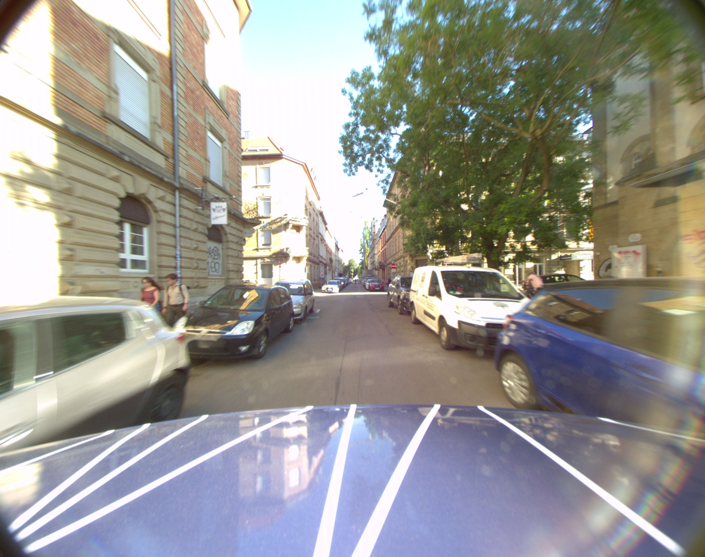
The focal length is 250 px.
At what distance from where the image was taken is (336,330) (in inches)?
320

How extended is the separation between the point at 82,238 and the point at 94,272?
747 millimetres

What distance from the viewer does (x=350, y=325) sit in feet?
29.3

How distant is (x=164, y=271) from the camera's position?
25.1ft

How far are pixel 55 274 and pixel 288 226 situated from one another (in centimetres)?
2177

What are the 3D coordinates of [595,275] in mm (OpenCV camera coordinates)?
(13772, -300, 14122)

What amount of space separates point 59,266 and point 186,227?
3.90 metres

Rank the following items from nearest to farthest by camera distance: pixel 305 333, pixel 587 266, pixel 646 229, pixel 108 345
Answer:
pixel 108 345
pixel 305 333
pixel 646 229
pixel 587 266

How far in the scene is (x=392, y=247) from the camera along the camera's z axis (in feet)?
140

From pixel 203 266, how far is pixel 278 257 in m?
17.0

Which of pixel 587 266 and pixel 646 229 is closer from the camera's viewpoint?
pixel 646 229

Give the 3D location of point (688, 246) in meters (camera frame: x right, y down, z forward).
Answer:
(6.45, -0.66, 4.78)

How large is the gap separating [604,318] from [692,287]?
5.29 m

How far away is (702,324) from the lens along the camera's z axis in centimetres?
143

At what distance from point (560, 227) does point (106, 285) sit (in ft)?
44.9

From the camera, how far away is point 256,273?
26223 mm

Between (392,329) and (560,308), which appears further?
(392,329)

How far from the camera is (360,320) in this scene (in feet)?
32.3

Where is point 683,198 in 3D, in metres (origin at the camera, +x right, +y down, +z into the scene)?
(6.39, -1.59, 4.81)

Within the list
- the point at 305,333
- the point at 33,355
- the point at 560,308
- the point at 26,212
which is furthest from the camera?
the point at 305,333

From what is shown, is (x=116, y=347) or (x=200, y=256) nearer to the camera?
(x=116, y=347)

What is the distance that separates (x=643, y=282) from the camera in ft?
29.8

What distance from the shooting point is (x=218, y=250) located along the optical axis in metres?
11.0
